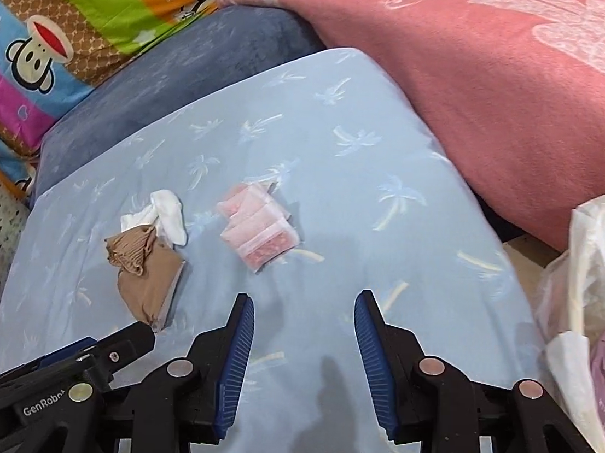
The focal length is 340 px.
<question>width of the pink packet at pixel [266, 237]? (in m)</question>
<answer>Roughly 0.050 m</answer>
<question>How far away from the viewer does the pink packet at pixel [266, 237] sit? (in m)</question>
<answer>Roughly 0.251 m</answer>
